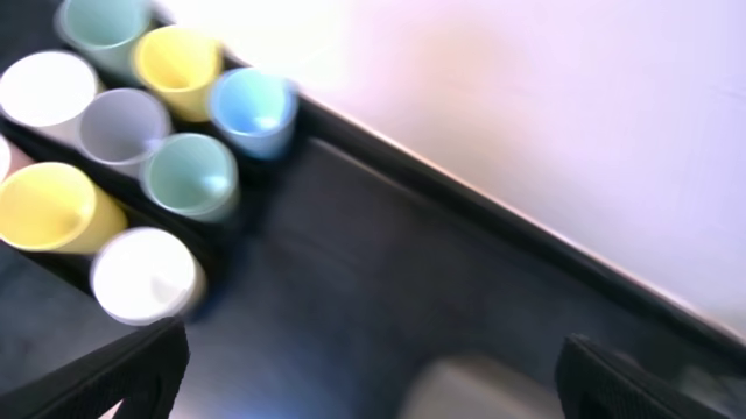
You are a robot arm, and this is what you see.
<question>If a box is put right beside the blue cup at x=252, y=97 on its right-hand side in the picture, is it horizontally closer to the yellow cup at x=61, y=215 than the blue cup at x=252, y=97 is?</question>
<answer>No</answer>
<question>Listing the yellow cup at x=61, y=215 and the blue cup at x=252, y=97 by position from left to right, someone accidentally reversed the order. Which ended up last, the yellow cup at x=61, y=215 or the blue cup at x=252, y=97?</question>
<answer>The yellow cup</answer>
